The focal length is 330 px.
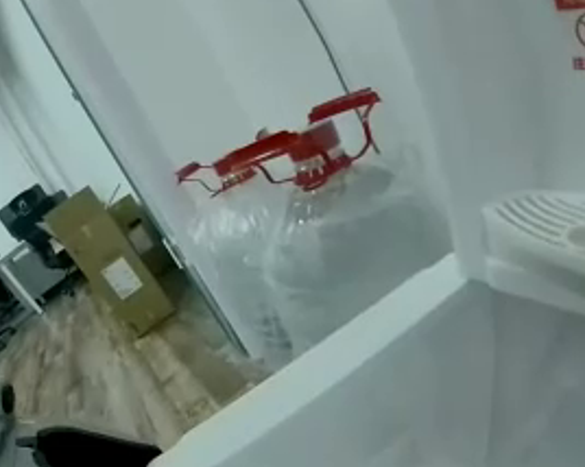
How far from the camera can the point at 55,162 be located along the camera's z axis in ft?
11.15

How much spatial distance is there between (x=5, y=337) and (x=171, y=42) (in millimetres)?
3650

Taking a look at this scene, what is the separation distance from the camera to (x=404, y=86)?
18.51 inches

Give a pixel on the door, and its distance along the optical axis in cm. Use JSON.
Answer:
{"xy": [345, 374], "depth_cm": 19.6}

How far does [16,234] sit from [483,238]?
3746 millimetres

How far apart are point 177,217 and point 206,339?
532 mm

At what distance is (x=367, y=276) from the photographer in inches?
13.29

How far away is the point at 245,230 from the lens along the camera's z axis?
0.59 m

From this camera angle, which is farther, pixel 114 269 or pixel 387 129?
pixel 114 269

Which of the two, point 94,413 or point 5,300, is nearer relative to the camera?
point 94,413

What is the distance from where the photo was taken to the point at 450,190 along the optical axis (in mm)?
211

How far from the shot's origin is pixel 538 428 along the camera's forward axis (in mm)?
255

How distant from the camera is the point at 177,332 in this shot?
1.21 m

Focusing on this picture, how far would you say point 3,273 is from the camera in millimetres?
2880

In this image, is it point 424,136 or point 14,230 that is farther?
point 14,230

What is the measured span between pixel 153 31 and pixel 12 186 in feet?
12.44

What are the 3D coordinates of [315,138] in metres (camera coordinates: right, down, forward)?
(0.026, -0.105, 0.375)

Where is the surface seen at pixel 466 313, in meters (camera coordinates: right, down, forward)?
(0.138, 0.056, 0.242)
